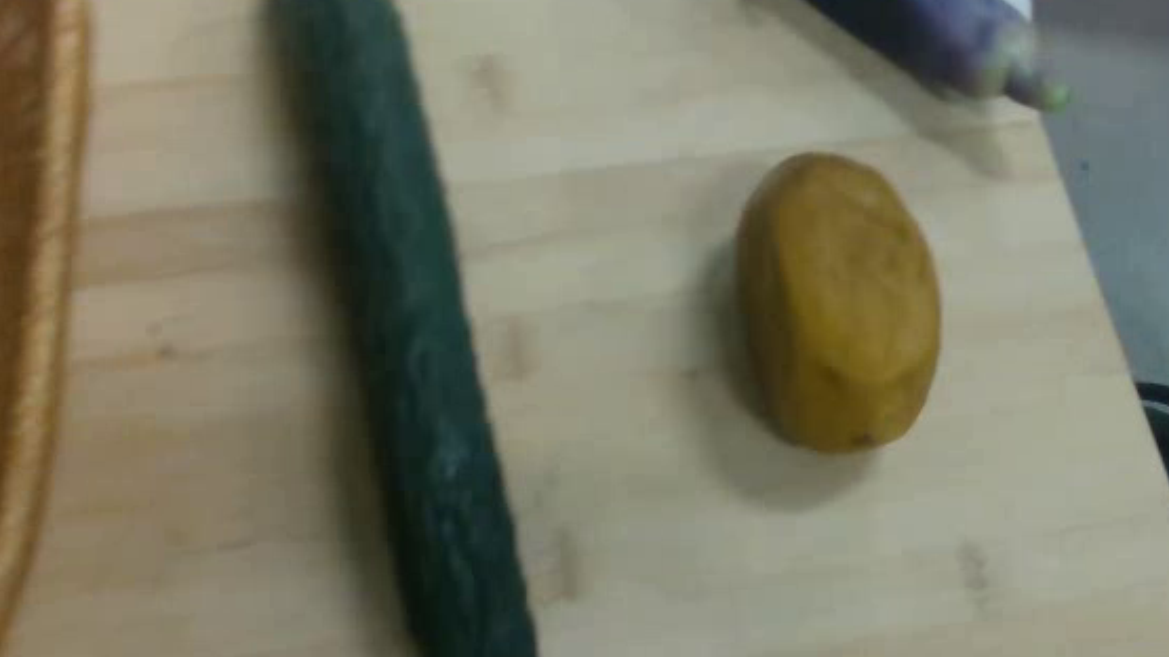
The overall length of the potato works out to 3.5 in.
Seen from the camera, the potato lies at a depth of 14.3 in.
Measured across, the potato comes to 2.4 in.
A straight line from the cucumber at column 413, row 392 to the potato at column 839, row 302 would be 4.8 in long.
